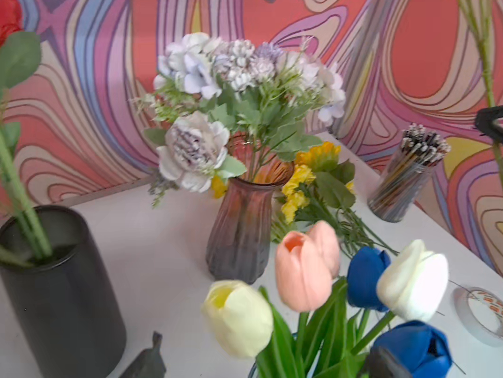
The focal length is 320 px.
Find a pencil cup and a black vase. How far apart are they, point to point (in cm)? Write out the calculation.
Pencil cup: pixel (406, 177), depth ≈ 62.8 cm
Black vase: pixel (61, 292), depth ≈ 27.2 cm
Offset across the image ≈ 47.2 cm
Depth offset = 62.8 - 27.2 = 35.6 cm
Straight-line distance = √(offset across the image² + depth offset²) = √(47.2² + 35.6²) = 59.1 cm
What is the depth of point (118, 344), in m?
0.382
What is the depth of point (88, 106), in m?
0.522
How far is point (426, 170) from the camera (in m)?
0.607
